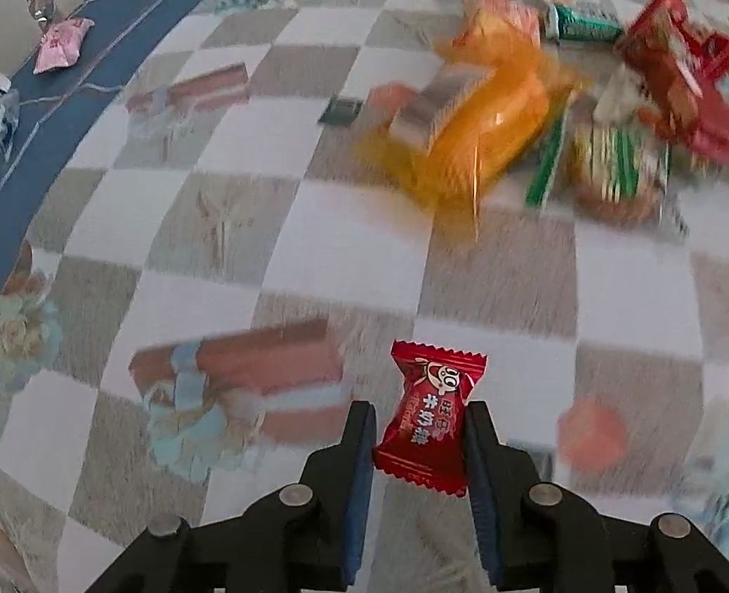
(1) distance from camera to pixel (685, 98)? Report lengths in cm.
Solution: Approx. 16.5 cm
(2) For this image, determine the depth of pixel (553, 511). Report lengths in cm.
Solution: Approx. 6.7 cm
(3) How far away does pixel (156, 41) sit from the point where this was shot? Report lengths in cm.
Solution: Approx. 29.8 cm
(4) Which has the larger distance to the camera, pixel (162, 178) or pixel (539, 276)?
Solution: Pixel (162, 178)
